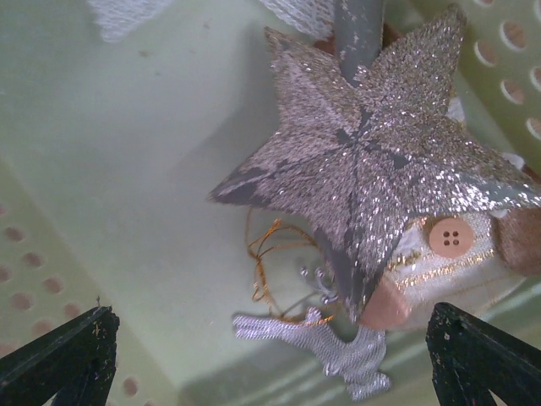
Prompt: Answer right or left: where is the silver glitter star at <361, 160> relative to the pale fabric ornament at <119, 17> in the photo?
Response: right

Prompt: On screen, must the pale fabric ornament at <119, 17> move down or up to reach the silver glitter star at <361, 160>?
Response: down

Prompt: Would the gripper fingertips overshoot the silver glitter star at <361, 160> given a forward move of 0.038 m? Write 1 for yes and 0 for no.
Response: 1

